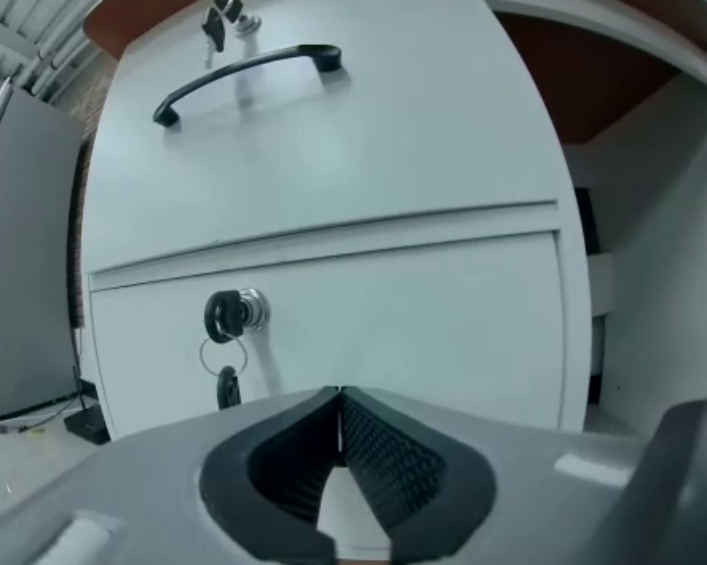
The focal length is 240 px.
Which has more distance from the camera: the spot at (519, 184) or the spot at (152, 337)?
Answer:
spot at (152, 337)
i need the depth for the spot at (249, 318)
(in inches) Number only.
Answer:
4.0
For this image, determine the depth of the spot at (313, 385). (in inches) Number only.
Answer:
4.2
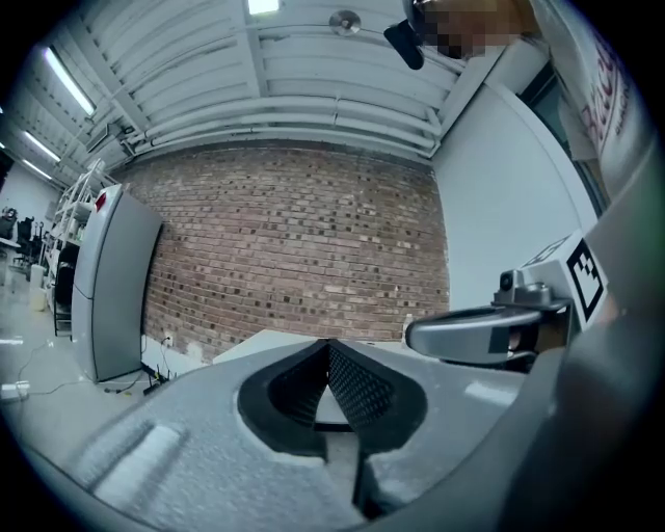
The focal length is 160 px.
i need the depth for the spot at (406, 151)
(in inches) Number only.
Answer:
56.2
For this image, determine the depth of the spot at (321, 211). (in inches) Number only.
Answer:
48.1
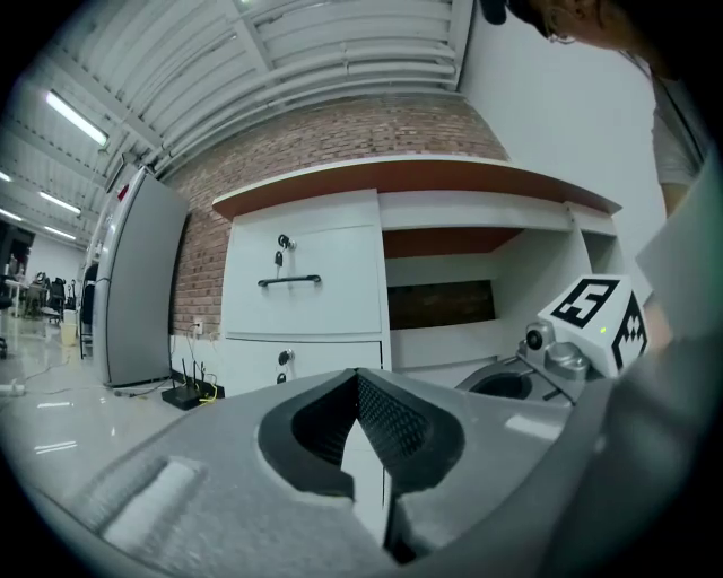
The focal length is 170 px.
i need the depth for the spot at (209, 313)
(in inches) Number only.
Answer:
36.4
For this image, determine the depth of the spot at (303, 364). (in inches) Number only.
Answer:
10.1
